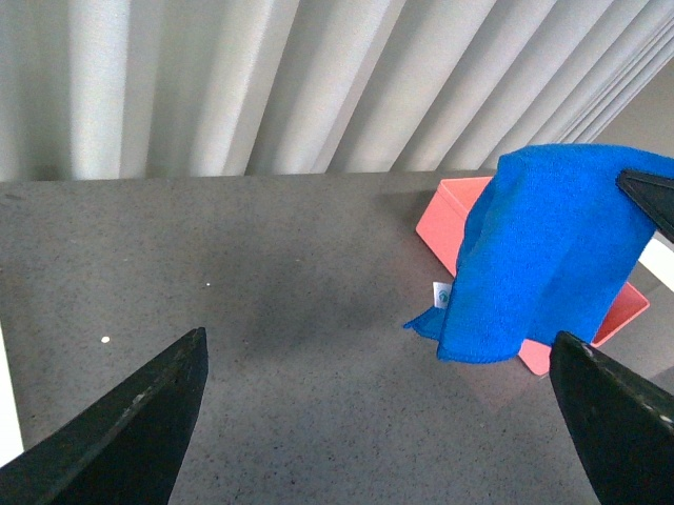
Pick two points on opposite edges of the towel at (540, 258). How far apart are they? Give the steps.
Actual size ≈ 19.4 cm
Edges: (482, 362), (604, 146)
Size in pixels = √((604 - 482)² + (362 - 146)²) = 248 px
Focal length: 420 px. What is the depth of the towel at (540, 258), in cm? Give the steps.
Depth = focal length × actual size / size in pixels = 420 × 19.4 / 248 = 32.9 cm
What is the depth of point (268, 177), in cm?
70.2
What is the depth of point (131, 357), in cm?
40.0
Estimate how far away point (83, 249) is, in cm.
46.4
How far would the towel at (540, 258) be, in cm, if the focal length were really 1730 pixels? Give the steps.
Depth = focal length × actual size / size in pixels = 1730 × 19.4 / 248 = 135.3 cm
